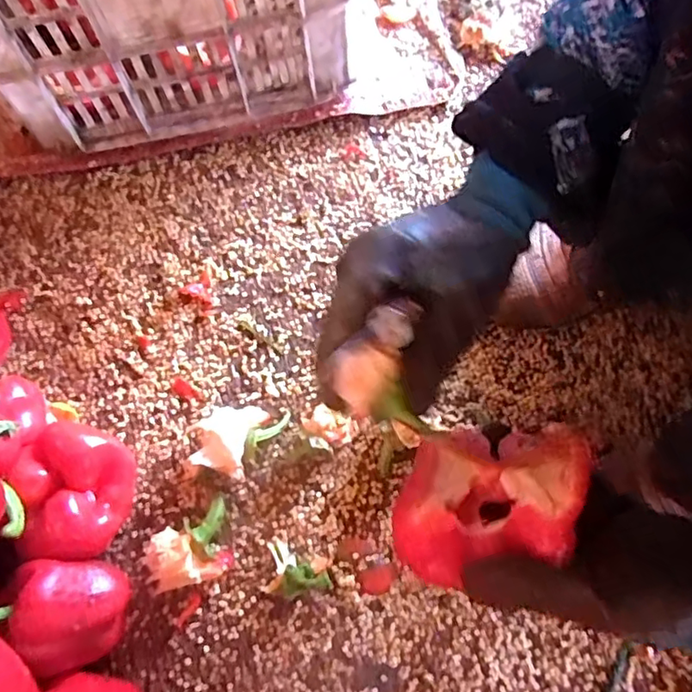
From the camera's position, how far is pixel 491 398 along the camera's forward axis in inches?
19.26

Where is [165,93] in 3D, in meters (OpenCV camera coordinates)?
(-0.165, -0.231, 0.533)

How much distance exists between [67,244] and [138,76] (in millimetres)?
169

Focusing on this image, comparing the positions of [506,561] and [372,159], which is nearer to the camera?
[506,561]

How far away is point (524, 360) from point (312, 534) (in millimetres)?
229

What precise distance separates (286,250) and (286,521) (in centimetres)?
24.4

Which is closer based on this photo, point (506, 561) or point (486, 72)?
point (506, 561)

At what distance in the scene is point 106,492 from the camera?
1.396ft

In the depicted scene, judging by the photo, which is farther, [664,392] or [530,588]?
[664,392]

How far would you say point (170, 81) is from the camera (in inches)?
20.54

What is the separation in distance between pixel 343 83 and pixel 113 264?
0.284 m

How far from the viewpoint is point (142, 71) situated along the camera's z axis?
0.513 m

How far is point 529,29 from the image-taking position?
0.631 metres

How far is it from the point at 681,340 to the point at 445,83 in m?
0.340

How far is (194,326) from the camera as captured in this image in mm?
520

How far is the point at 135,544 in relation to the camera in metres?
0.456

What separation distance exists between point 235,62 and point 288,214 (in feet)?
0.462

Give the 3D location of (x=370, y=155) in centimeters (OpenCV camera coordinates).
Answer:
(2.4, -18.9, 58.0)

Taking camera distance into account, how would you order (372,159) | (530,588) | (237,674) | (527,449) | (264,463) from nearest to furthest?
(530,588), (527,449), (237,674), (264,463), (372,159)

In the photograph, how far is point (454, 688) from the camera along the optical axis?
0.417 metres

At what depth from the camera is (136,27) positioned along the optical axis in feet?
1.549

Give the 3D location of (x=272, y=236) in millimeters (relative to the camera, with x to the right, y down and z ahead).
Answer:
(-70, -104, 553)

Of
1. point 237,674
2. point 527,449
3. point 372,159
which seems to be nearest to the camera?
point 527,449
